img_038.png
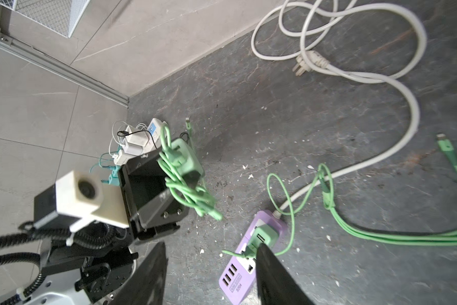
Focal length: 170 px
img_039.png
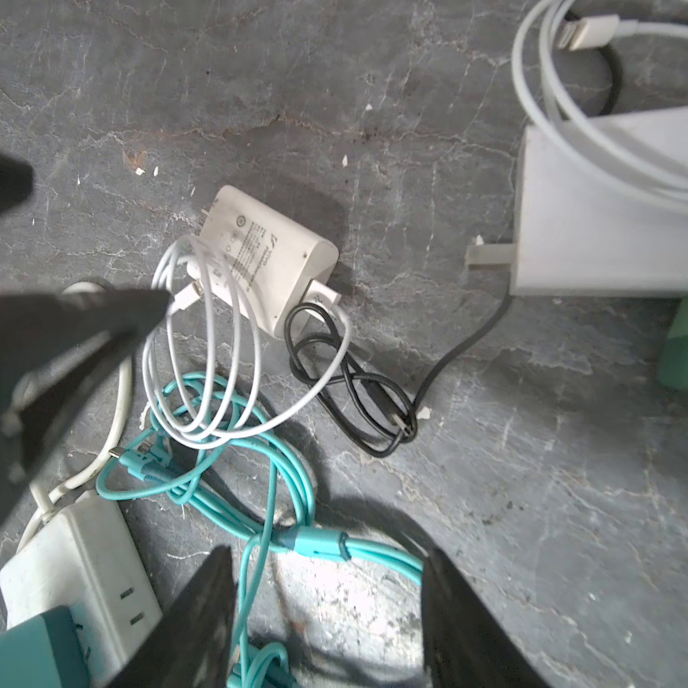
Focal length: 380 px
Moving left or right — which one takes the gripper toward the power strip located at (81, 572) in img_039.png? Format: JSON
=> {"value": "left"}
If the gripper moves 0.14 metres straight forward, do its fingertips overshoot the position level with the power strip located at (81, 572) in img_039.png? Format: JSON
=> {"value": true}
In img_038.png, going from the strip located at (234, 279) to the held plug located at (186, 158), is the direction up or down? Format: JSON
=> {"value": "up"}
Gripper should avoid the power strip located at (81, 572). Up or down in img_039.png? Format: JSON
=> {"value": "up"}
